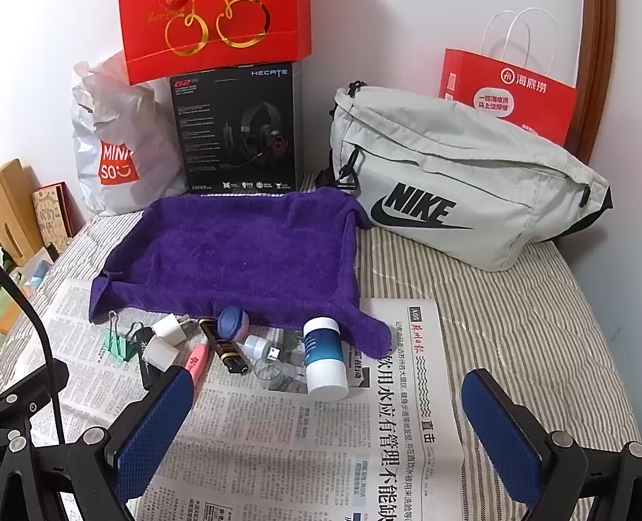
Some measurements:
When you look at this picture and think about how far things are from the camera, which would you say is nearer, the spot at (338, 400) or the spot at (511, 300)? the spot at (338, 400)
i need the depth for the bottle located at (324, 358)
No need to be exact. ~11 inches
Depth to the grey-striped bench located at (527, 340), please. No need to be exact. ~12 inches
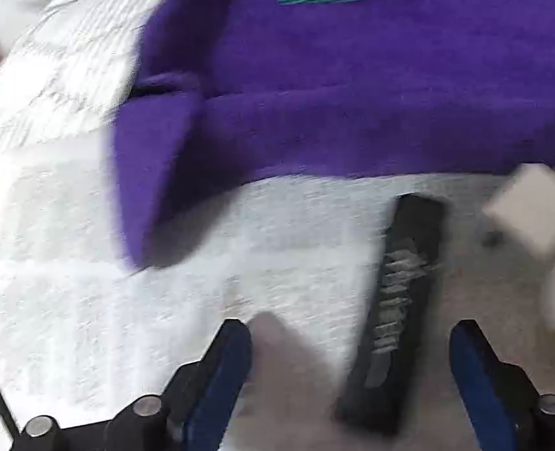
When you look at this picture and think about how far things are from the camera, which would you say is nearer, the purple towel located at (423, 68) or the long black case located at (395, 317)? the long black case
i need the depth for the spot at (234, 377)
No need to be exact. ~4 inches
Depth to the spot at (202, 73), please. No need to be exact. ~7 inches
